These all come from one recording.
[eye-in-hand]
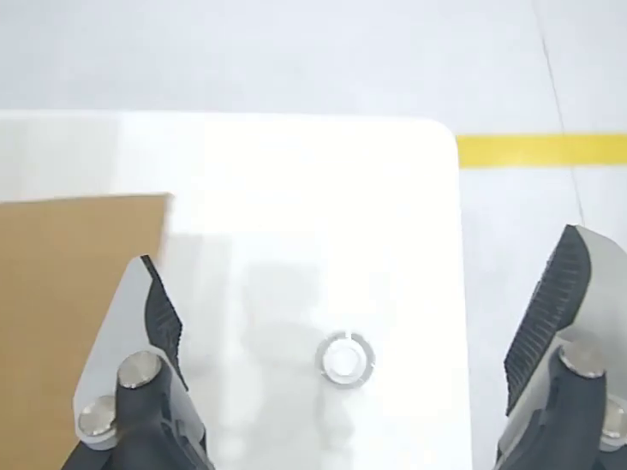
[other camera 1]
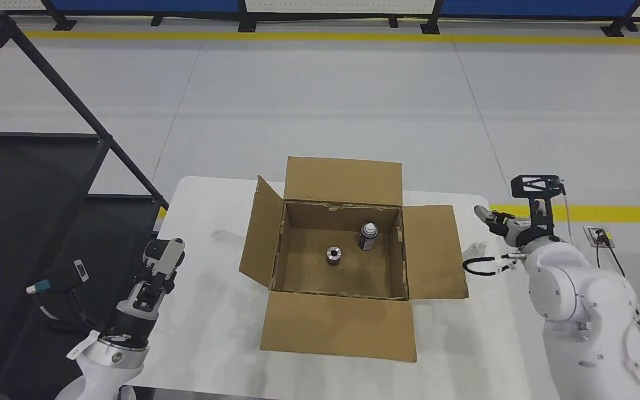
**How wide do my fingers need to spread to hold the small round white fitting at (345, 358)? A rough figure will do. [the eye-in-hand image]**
The width of the small round white fitting at (345, 358) is 5 cm.

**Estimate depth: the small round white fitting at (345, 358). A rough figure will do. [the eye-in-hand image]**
The depth at the small round white fitting at (345, 358) is 34 cm.

